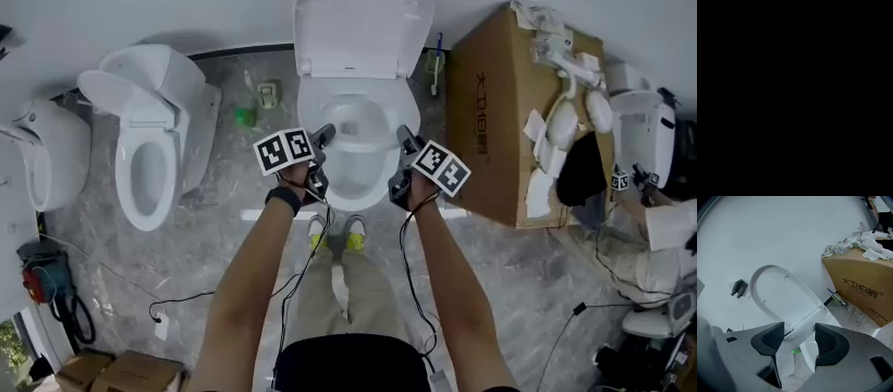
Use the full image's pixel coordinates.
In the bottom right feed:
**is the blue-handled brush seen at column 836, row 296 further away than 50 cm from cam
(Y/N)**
Y

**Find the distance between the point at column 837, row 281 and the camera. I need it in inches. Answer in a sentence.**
The point at column 837, row 281 lies at roughly 21.9 in from the camera.

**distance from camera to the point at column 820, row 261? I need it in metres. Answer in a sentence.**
From where the picture was taken, the point at column 820, row 261 is about 0.536 m away.

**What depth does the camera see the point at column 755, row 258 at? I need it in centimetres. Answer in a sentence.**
The point at column 755, row 258 has a depth from the camera of 41.1 cm.

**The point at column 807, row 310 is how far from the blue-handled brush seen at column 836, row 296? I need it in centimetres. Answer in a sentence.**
Between the blue-handled brush seen at column 836, row 296 and the point at column 807, row 310, the distance is 51.4 cm.

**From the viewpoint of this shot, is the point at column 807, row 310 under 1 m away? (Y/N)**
Y

